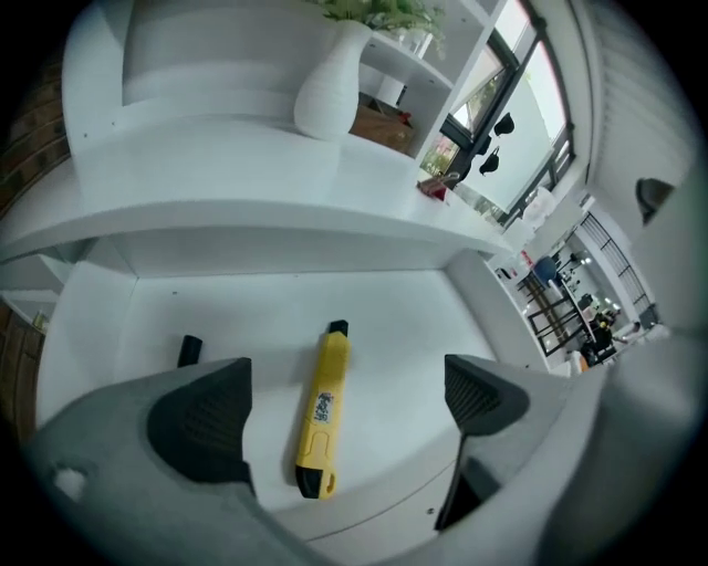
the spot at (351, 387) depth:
0.147 metres
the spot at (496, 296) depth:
0.248 metres
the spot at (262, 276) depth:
0.185 metres
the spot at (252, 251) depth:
0.158 metres
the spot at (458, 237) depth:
0.146 metres
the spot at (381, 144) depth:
0.354 metres
